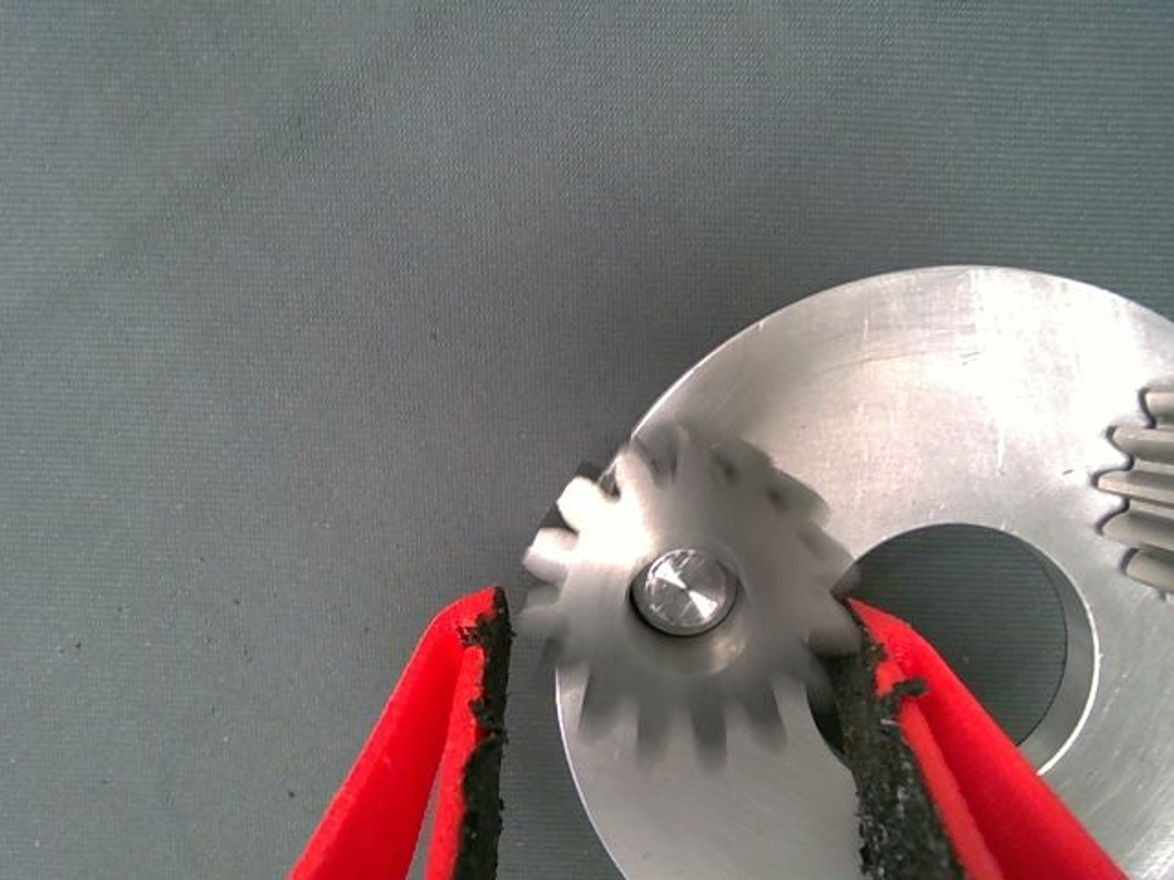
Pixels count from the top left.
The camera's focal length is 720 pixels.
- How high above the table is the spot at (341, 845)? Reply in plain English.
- Measured up from the table, the spot at (341, 845) is at 6.8 cm.
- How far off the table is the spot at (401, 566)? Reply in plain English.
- Measured up from the table, the spot at (401, 566) is at 0.0 cm.
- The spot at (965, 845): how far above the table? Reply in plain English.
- The spot at (965, 845) is 6.7 cm above the table.
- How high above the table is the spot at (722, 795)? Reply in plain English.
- The spot at (722, 795) is 2.0 cm above the table.
